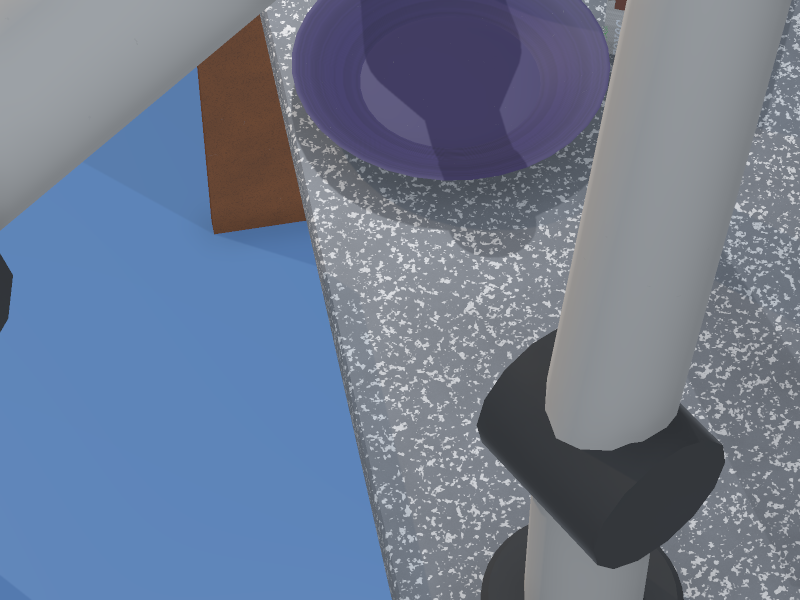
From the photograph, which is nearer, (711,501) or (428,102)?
(711,501)

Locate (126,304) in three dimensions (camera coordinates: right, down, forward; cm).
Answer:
(-28.9, 0.5, 257.5)

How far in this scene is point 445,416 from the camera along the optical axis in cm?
147.0

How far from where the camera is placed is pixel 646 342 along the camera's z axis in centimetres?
112.9

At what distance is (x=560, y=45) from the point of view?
5.400 feet

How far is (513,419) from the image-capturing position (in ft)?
4.00

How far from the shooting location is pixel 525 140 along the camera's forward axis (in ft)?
5.23

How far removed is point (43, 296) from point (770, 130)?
1.16 meters

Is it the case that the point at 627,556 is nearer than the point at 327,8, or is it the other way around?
the point at 627,556

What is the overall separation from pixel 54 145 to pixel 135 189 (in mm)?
1927

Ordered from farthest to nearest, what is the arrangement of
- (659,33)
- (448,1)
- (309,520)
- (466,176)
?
(309,520) > (448,1) > (466,176) > (659,33)

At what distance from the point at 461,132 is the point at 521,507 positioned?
0.964 feet

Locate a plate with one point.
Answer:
[451, 81]

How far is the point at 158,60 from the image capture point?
2.500ft

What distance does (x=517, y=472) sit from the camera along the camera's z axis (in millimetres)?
1233

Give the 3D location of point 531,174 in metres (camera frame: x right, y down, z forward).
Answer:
(0.086, -0.082, 1.590)

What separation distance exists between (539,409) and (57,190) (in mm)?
1539

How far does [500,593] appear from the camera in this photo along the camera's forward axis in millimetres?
1353
